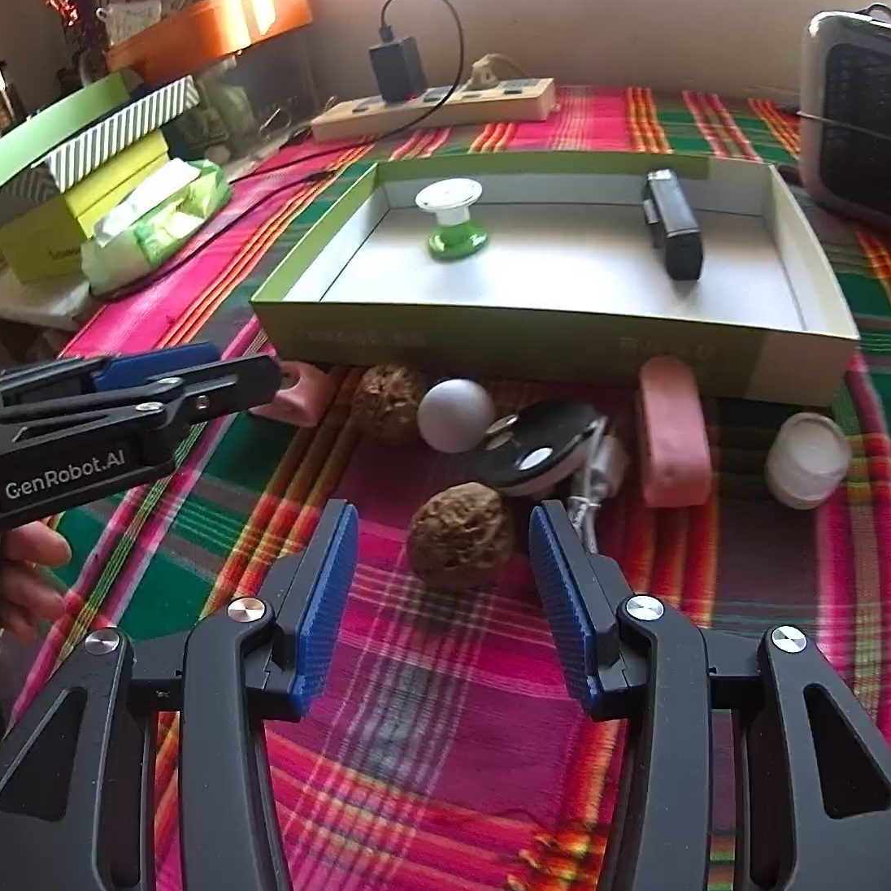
Could you work out the distance between the white lid seen at (806, 464) and the power strip seen at (526, 97)? No need to be exact.
392mm

Can you tell how far the white lid seen at (806, 464) is from the camera? No need to be exact.
121mm

What depth does the camera see the power strip at? No need to be exact.
389mm

